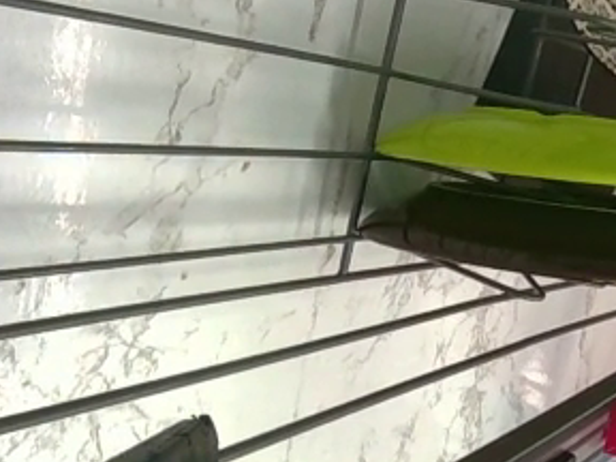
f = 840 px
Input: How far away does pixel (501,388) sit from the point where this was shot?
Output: Maybe 51.7 cm.
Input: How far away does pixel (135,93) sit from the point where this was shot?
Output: Maybe 25.1 cm.
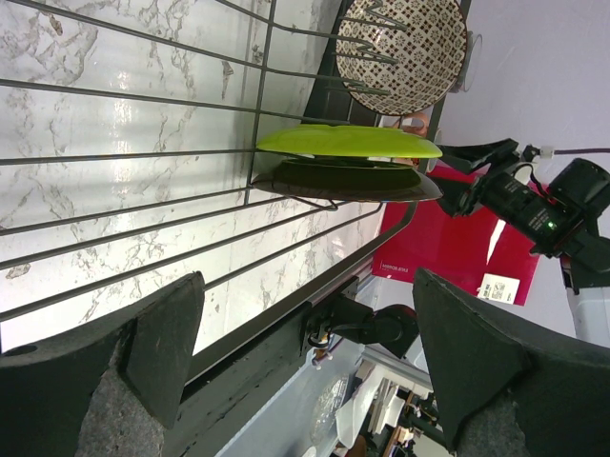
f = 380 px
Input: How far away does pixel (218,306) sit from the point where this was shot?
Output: Maybe 35.1 cm.
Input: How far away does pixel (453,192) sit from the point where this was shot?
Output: Maybe 57.5 cm.
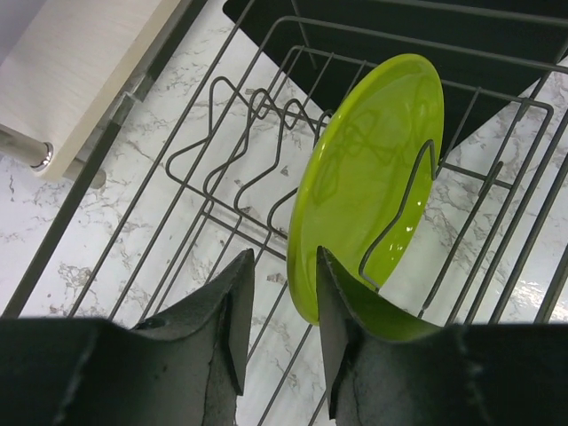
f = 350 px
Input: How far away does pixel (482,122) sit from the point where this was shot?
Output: Maybe 25.8 cm.
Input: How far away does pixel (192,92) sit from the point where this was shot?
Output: Maybe 37.9 cm.
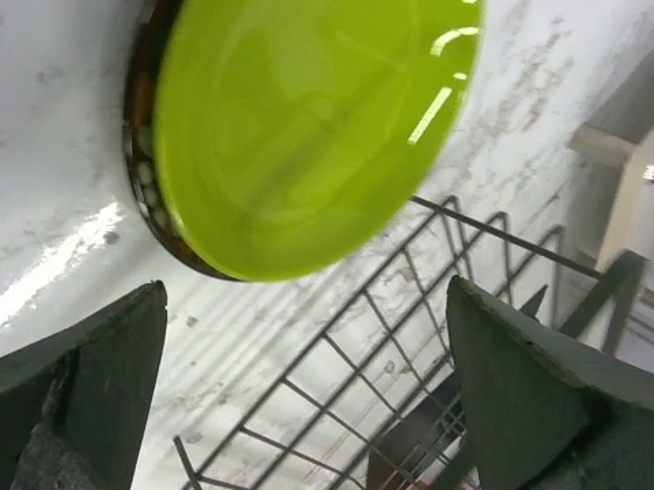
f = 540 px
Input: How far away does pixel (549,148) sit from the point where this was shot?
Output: Maybe 42.5 cm.
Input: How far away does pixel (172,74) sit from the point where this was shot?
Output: Maybe 13.5 cm.
